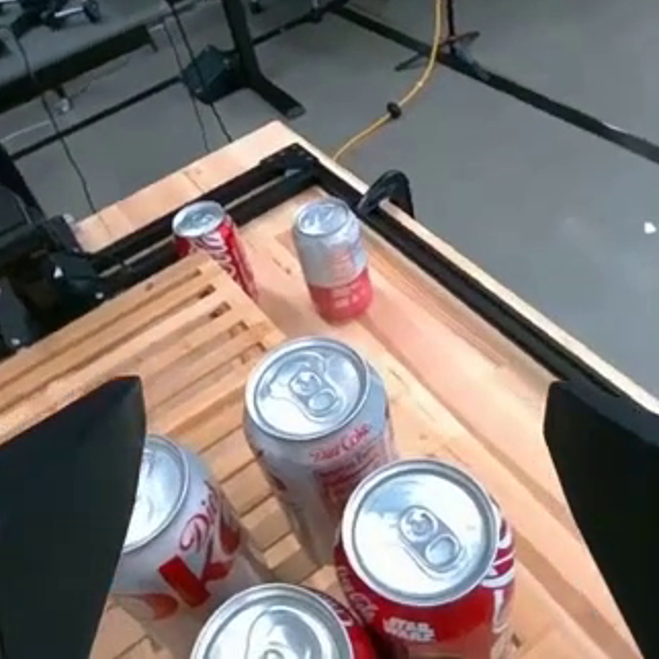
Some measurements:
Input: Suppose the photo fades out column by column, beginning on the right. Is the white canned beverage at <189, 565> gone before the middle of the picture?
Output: No
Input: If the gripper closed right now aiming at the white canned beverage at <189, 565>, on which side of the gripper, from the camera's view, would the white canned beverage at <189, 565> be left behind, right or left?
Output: Left
